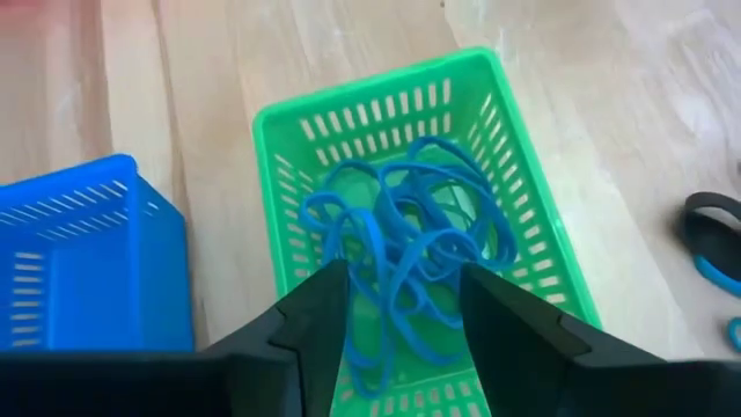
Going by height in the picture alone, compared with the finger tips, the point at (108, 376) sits lower.
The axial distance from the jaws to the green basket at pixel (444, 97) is 3.8 inches.
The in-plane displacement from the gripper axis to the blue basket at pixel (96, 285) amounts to 6.9 inches left and 2.5 inches down.
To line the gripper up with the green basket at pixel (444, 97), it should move 0.9 inches right and 1.6 inches up.
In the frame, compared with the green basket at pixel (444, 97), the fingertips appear lower.
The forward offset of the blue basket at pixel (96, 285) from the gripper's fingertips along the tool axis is 3.7 inches.
